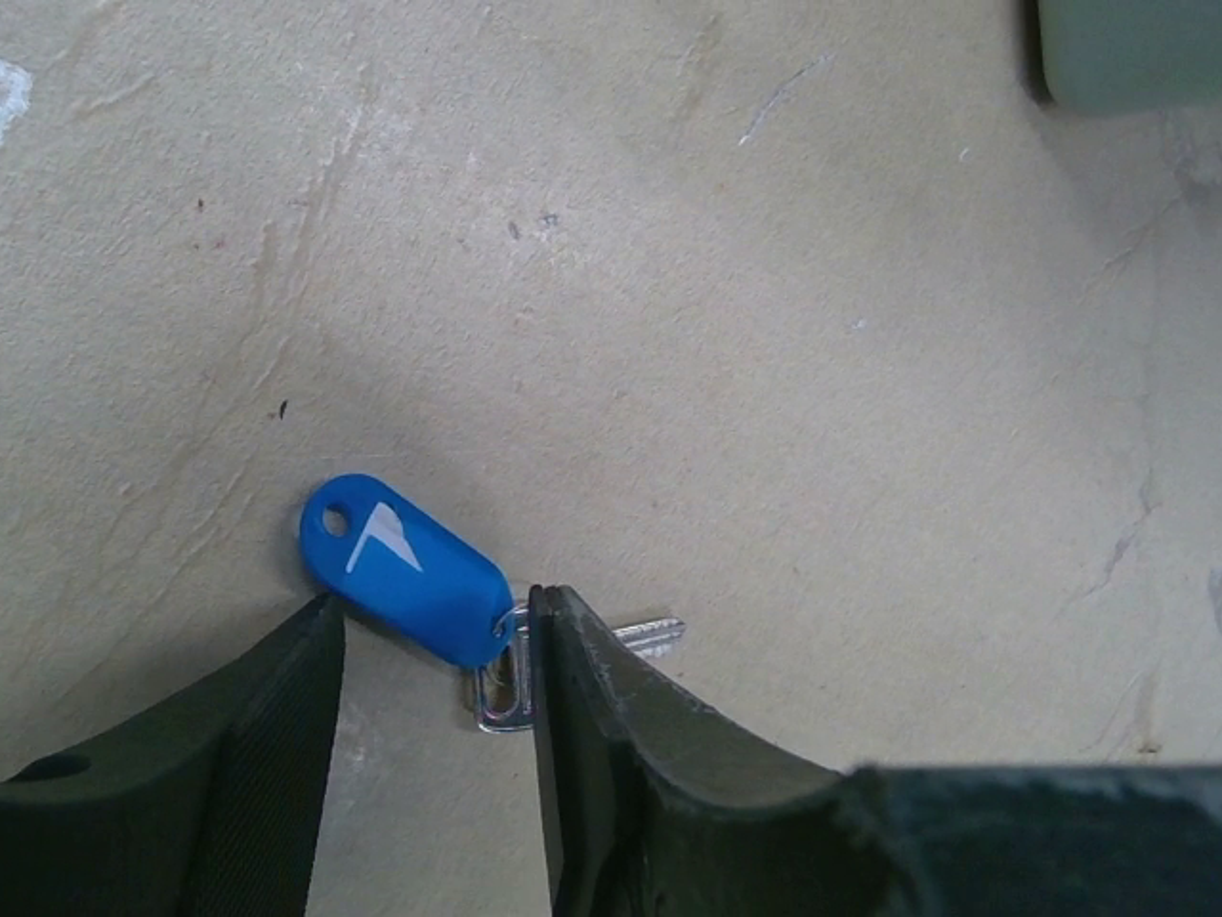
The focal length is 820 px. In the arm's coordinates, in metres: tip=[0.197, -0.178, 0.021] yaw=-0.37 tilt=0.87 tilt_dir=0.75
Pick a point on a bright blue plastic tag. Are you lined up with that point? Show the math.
Bright blue plastic tag: at (390, 558)
Spot straight below the gripper: (446, 600)
Error right in the picture: about -0.011 m
Error up in the picture: about 0.009 m
Picture right, in the arm's axes = (cos(yaw), sin(yaw)) = (cos(-0.37), sin(-0.37)) = (0.932, -0.362)
Picture up, in the arm's axes = (-sin(yaw), cos(yaw)) = (0.362, 0.932)
Move = error right * picture right + error up * picture up = -0.011 * (0.932, -0.362) + 0.009 * (0.362, 0.932) = (-0.007, 0.012) m
Goal = tip + move = (0.197, -0.178) + (-0.007, 0.012) = (0.190, -0.166) m
Length of the move = sqrt((-0.007)^2 + 0.012^2) = 0.014 m
Lined up (within 0.02 m)? 0.014 < 0.02, so yes
